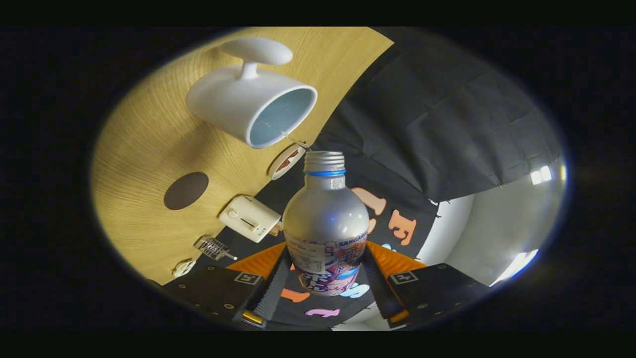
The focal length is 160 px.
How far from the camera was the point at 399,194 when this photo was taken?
1.06 metres

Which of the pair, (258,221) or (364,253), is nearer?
(364,253)

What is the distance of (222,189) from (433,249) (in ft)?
6.38

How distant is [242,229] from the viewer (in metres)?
0.45

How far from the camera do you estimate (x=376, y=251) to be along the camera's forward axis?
10.9 cm

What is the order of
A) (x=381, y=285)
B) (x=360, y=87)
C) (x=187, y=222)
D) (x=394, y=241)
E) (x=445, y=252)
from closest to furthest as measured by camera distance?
1. (x=381, y=285)
2. (x=187, y=222)
3. (x=360, y=87)
4. (x=394, y=241)
5. (x=445, y=252)

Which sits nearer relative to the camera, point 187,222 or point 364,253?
point 364,253

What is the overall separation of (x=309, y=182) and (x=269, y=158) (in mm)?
437

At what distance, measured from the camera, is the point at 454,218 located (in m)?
1.49

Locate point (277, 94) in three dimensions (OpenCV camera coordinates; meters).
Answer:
(-0.026, -0.059, 0.076)

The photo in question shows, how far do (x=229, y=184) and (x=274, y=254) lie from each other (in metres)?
0.33

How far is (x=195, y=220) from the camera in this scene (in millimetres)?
304

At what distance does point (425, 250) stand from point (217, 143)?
1862mm

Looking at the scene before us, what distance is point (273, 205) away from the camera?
0.80m

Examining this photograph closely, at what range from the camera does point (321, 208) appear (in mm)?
93

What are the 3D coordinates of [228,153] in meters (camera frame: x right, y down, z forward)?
(-0.173, -0.067, 0.260)

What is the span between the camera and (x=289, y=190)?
2.792 ft
